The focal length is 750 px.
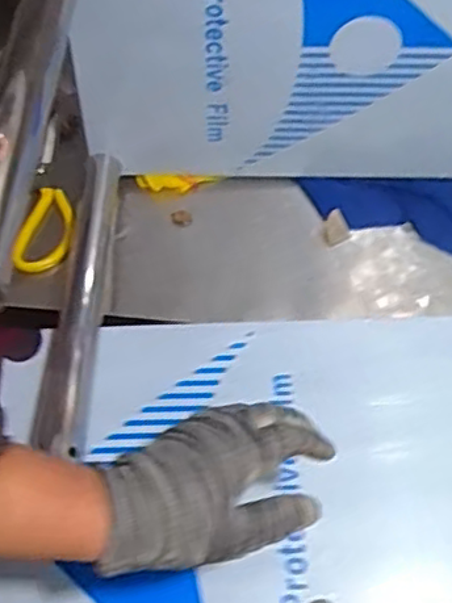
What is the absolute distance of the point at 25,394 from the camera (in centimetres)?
68.6

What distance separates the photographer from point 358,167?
791 millimetres

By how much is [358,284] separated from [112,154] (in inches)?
11.29

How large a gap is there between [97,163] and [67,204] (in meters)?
0.059

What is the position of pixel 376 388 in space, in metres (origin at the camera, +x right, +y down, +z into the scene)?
(0.129, 0.073, 0.660)

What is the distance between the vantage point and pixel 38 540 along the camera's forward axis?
17.20 inches

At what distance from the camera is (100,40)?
0.663 m

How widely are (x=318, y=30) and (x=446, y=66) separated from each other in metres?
0.139

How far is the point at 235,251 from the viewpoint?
0.774 metres

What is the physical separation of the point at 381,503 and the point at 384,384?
9.8cm

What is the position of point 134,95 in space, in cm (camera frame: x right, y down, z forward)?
(-9.0, -20.4, 72.2)

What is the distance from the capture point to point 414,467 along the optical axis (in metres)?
0.634

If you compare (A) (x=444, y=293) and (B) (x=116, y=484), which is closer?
(B) (x=116, y=484)

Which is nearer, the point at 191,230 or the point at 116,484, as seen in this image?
the point at 116,484

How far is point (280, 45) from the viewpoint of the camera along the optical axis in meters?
0.660

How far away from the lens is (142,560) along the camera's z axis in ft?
1.459

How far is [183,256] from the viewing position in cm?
77.8

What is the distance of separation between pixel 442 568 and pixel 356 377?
0.158m

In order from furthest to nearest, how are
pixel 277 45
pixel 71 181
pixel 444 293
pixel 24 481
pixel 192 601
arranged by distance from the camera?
pixel 71 181
pixel 444 293
pixel 277 45
pixel 192 601
pixel 24 481

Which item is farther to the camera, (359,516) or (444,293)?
(444,293)

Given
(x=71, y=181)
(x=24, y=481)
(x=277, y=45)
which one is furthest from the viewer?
(x=71, y=181)

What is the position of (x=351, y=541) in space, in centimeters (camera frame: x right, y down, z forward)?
(9.8, 18.6, 61.5)

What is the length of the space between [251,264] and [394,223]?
0.157 meters
